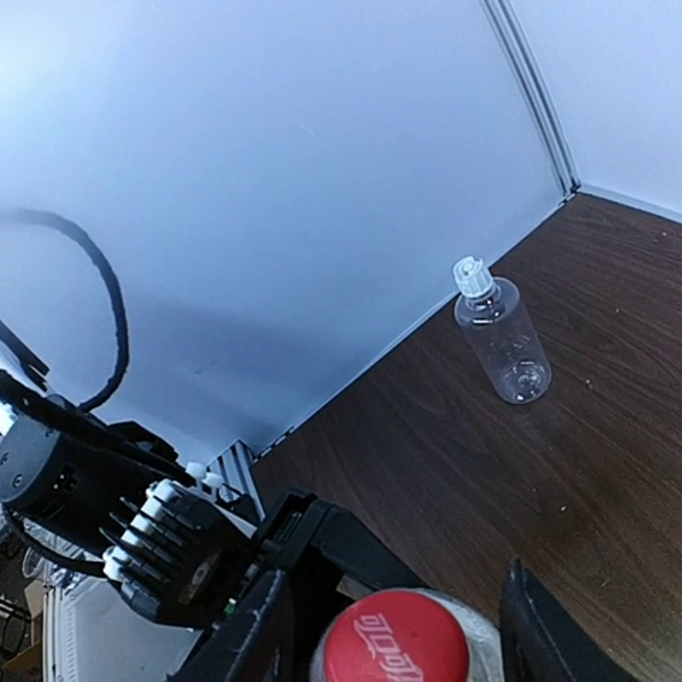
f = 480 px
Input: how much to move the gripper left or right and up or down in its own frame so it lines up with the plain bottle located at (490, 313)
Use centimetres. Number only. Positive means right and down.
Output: 9, 7
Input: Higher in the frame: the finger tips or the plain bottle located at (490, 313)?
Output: the plain bottle located at (490, 313)
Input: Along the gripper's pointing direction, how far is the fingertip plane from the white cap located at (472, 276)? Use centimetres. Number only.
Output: 36
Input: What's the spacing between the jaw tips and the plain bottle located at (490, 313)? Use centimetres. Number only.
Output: 38
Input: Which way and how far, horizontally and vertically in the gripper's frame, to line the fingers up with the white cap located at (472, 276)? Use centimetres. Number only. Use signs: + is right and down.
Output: 7, 4
